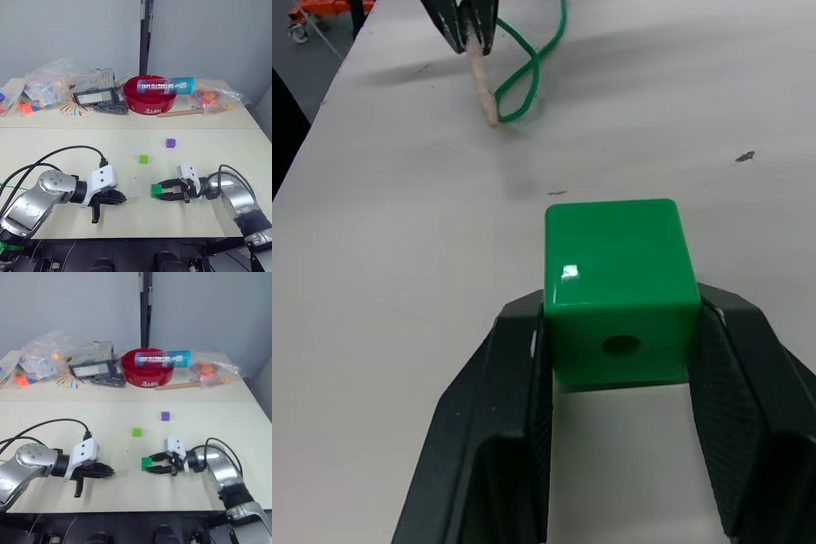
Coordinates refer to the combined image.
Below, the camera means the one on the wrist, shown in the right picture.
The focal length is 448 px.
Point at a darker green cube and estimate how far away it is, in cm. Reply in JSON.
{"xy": [619, 289], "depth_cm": 8.0}
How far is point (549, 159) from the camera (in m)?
0.153
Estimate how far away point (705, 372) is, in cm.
7.9
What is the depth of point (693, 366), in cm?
8.6
